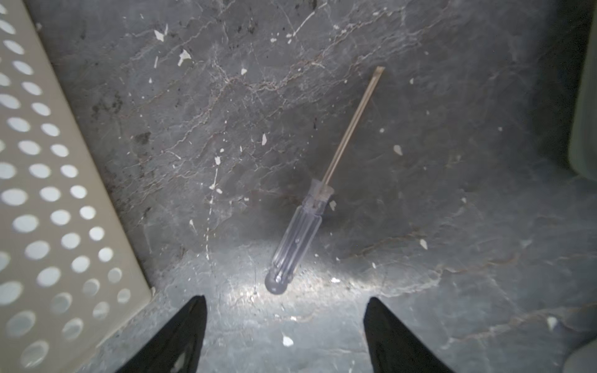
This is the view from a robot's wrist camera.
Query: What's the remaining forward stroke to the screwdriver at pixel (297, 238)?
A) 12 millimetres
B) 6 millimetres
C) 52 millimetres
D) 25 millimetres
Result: C
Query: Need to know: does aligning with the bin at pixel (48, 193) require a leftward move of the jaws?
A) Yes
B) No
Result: A
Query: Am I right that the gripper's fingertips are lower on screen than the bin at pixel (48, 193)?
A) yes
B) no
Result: A
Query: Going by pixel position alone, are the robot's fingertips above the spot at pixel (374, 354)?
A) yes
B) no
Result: A
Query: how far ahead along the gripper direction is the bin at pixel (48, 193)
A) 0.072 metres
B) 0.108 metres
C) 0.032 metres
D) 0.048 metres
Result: D
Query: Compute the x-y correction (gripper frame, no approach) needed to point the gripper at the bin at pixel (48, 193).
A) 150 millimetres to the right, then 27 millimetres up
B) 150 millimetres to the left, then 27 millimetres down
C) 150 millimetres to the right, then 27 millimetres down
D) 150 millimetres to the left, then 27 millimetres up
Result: D
